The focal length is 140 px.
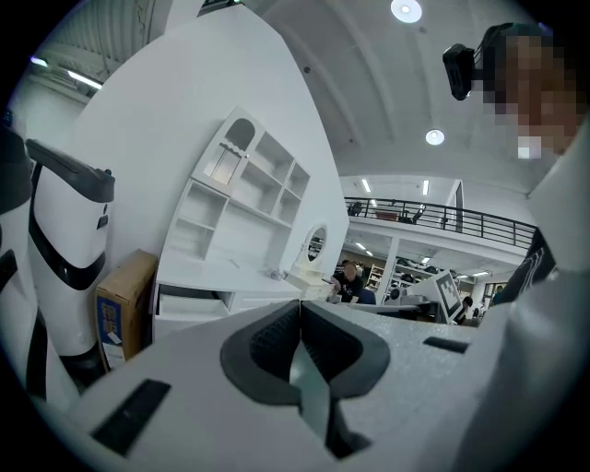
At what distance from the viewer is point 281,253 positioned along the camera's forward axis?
1.416 metres

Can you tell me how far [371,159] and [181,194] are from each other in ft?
19.982

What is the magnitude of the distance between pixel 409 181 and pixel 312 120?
522.7 centimetres

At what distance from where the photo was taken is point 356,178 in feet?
18.649

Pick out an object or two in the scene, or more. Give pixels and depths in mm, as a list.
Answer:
- drawer (189, 302): 574 mm

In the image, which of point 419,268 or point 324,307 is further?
point 419,268

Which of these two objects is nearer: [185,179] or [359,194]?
[185,179]

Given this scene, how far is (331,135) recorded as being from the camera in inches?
188.83

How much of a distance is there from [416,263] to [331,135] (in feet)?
17.991

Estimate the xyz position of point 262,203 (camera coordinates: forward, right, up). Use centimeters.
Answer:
(134.5, -34.6, 30.8)

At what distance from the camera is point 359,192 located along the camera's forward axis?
232.95 inches

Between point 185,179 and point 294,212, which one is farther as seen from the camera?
point 294,212

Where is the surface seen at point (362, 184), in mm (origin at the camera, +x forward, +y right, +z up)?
(5671, 2927, 2199)

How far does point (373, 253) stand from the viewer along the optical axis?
5.200 m

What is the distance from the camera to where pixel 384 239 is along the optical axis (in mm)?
4206

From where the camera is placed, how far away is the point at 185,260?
29.27 inches

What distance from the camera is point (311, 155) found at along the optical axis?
5.866 ft

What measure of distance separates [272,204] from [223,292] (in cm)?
83.3
